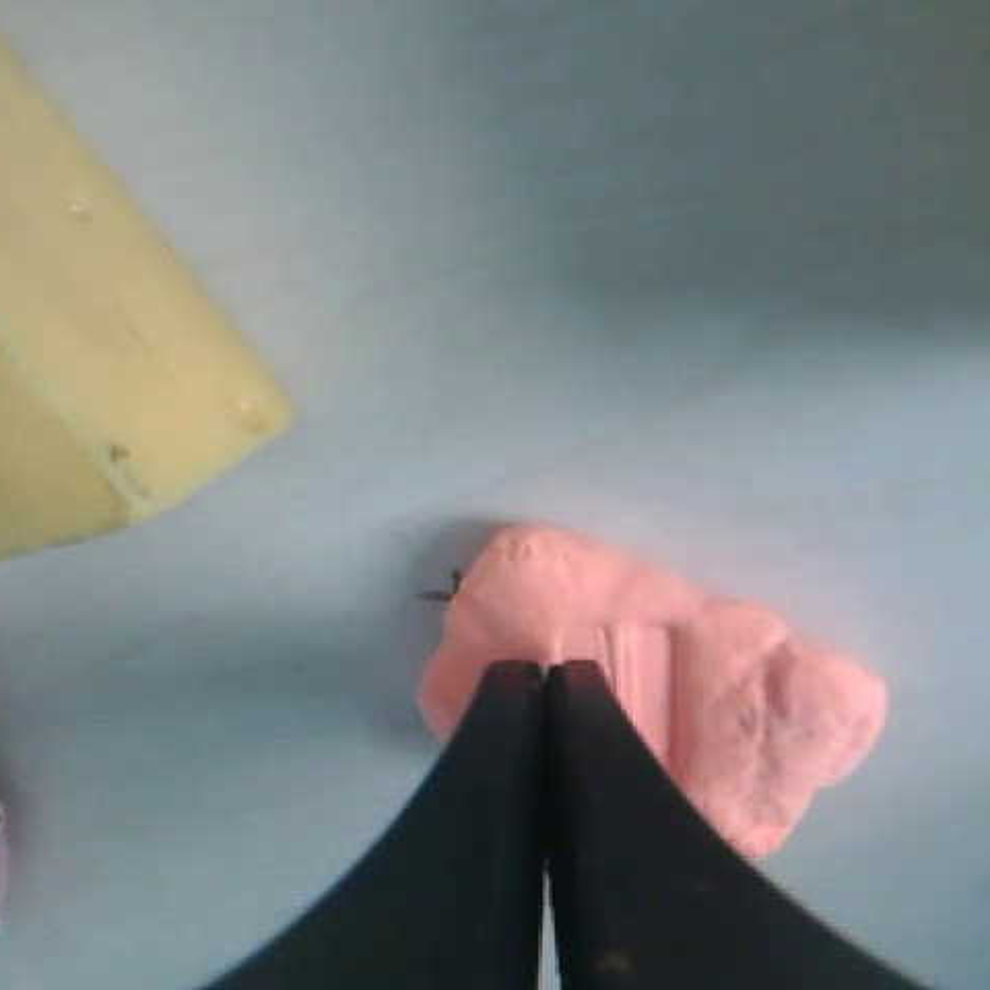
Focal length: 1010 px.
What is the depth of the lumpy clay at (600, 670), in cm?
13.2
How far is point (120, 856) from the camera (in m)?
0.182
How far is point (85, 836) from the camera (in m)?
0.181
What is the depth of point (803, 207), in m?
0.118
